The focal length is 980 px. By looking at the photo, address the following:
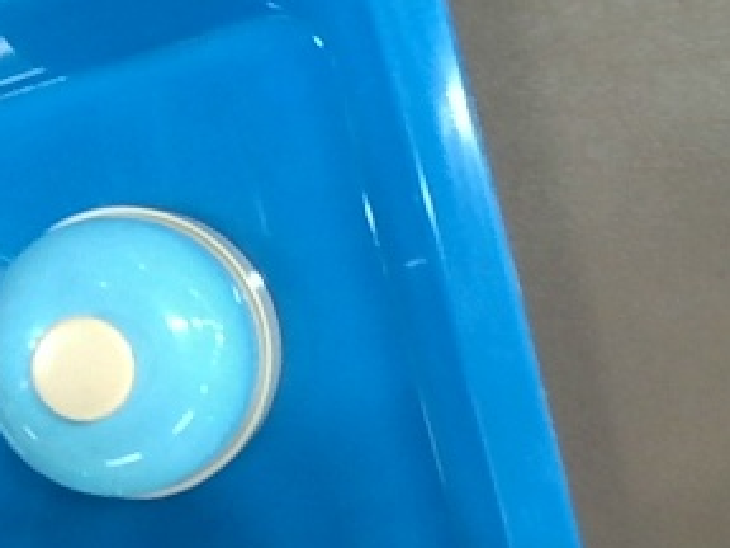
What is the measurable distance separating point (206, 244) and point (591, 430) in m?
0.10

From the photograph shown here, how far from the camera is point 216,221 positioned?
0.23 m

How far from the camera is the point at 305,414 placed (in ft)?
0.74

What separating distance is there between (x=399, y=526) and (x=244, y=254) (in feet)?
0.24

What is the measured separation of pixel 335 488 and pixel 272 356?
0.04 metres

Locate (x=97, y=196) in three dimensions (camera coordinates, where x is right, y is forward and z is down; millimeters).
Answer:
(-61, 227, -17)

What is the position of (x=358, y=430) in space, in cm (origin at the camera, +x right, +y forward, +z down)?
(-0.1, 22.4, 3.6)

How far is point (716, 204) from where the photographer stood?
22.1 cm

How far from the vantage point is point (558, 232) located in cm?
22.3

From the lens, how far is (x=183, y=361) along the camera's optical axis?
0.629ft

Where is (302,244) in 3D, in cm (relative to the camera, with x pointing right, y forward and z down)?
(-1.4, 22.4, -0.6)

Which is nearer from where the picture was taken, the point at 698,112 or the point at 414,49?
the point at 414,49

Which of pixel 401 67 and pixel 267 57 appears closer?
pixel 401 67

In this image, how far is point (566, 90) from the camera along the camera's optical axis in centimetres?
22.2

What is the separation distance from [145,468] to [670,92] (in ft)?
0.45

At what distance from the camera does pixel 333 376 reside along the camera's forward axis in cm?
22.5

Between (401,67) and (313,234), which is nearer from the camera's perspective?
(401,67)

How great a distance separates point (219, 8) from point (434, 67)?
2.11 inches

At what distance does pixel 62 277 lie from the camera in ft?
0.63

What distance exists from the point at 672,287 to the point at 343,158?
7.9cm

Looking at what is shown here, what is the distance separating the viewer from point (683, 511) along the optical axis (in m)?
0.22
